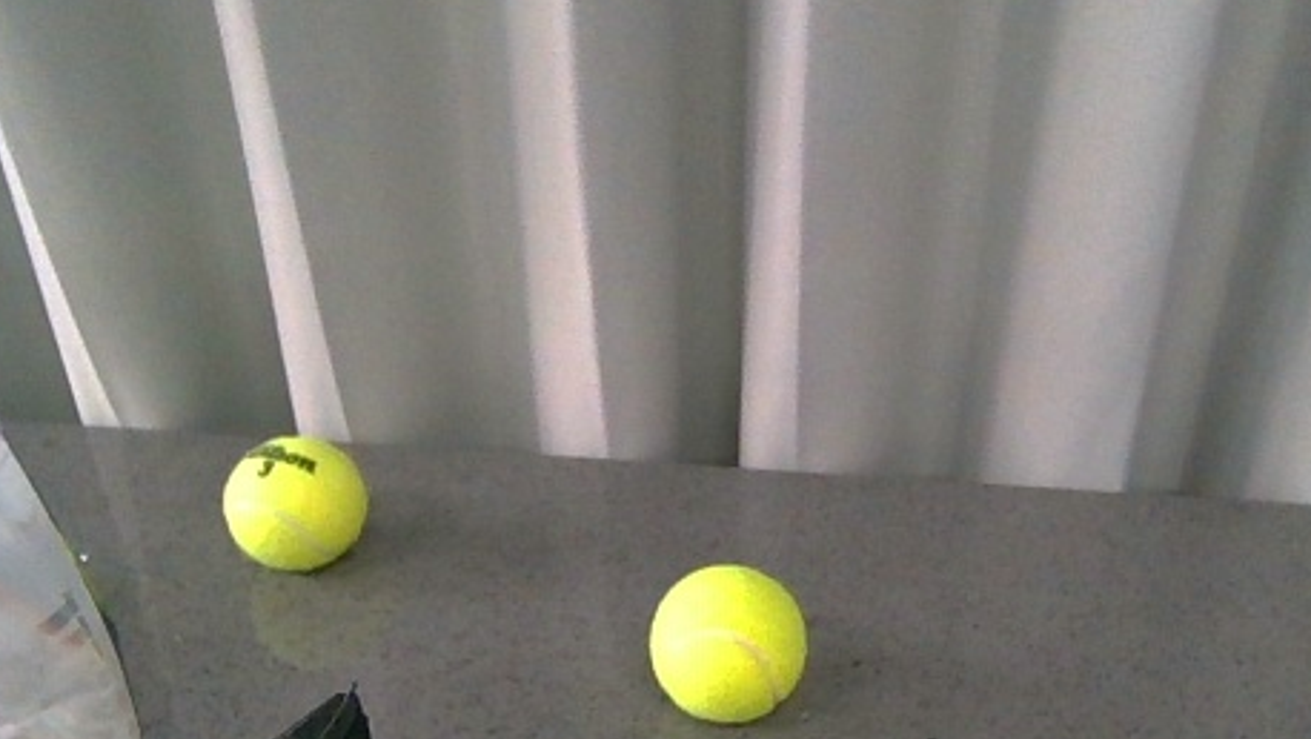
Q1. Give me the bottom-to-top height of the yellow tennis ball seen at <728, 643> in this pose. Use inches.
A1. ~2.5 inches

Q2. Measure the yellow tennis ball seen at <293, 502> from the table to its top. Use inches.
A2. ~2.5 inches

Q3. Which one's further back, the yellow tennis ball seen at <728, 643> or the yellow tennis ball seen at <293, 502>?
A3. the yellow tennis ball seen at <293, 502>

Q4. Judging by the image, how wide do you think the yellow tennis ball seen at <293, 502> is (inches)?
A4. ~2.6 inches

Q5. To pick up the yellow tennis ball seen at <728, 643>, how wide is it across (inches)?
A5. ~2.6 inches

